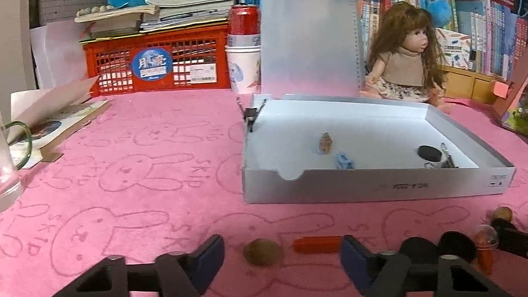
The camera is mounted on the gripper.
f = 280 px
- If you swept your gaze across the photo from one side edge to the other, which edge, right or left, should you start from to reach the shallow white open-topped tray at 381,135 as late as possible?
- left
- Suppose I mirror this picture across its horizontal axis. Would the shallow white open-topped tray at 381,135 then appear on the right or left?
- right
